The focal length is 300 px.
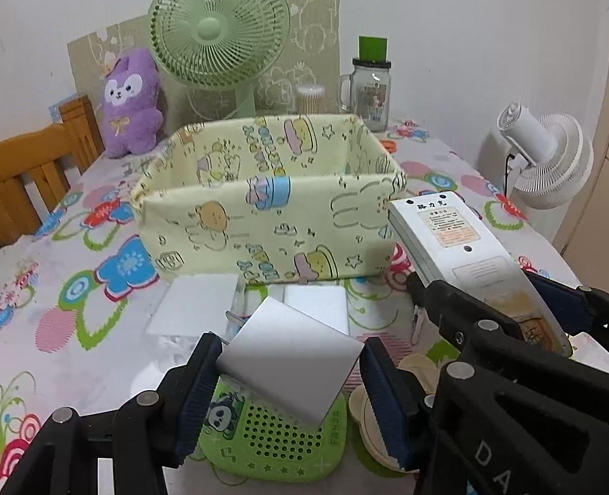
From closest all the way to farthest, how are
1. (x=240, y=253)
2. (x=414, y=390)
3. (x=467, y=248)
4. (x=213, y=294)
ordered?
(x=414, y=390) < (x=467, y=248) < (x=213, y=294) < (x=240, y=253)

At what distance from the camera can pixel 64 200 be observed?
1.319 ft

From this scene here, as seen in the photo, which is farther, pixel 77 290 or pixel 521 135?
pixel 521 135

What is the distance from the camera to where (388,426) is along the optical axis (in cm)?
7.3

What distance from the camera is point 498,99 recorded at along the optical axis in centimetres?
66.2

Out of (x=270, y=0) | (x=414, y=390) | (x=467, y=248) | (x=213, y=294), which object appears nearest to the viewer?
(x=414, y=390)

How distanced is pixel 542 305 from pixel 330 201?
14.2 centimetres

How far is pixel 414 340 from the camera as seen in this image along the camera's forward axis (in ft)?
0.692

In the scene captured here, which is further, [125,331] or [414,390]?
[125,331]

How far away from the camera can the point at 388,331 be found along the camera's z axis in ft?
0.717

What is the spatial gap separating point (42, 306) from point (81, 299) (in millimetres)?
60

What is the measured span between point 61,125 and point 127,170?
28.1 cm

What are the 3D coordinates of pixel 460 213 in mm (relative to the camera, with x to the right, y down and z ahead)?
(88, -20, 154)

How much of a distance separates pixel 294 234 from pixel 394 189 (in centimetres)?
7.7

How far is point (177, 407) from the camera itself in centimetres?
6.7

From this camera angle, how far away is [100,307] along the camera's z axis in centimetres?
23.3

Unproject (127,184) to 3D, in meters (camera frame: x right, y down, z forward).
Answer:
(-0.280, -0.104, 0.419)

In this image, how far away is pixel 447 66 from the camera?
23.54 inches

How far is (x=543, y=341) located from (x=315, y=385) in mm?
95

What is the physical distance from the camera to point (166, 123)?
0.591 m

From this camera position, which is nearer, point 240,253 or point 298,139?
point 240,253

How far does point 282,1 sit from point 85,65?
18.56 inches

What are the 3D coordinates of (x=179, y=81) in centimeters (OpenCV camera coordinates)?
(-19.4, -26.7, 40.2)
